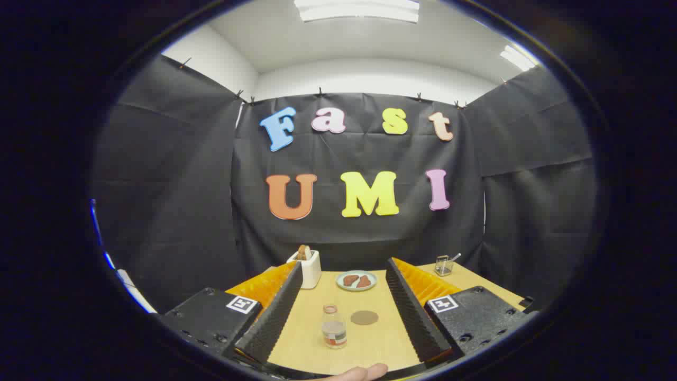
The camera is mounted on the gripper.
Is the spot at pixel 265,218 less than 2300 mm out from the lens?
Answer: Yes
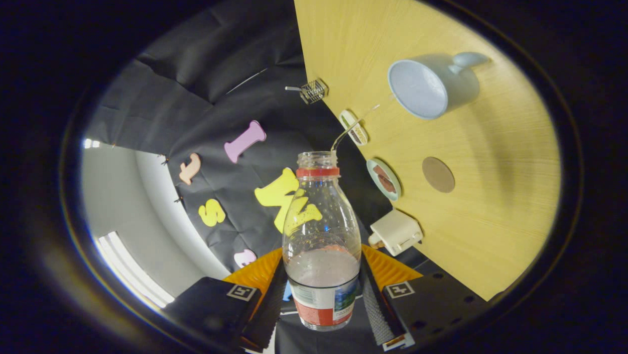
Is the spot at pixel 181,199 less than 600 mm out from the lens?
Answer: No
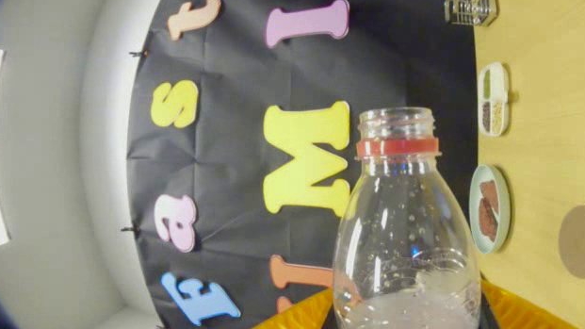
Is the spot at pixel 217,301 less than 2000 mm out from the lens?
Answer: Yes
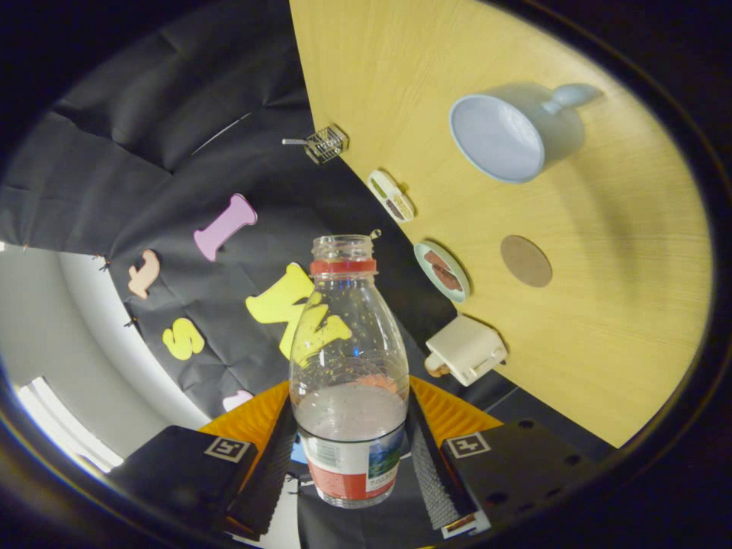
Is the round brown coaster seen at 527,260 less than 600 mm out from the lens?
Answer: Yes
